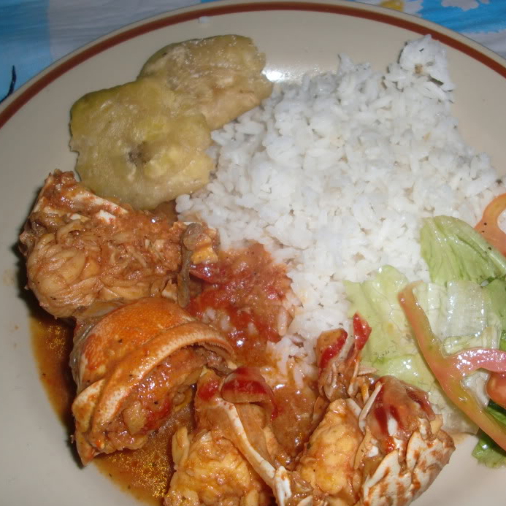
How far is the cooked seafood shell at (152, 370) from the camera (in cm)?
25.2
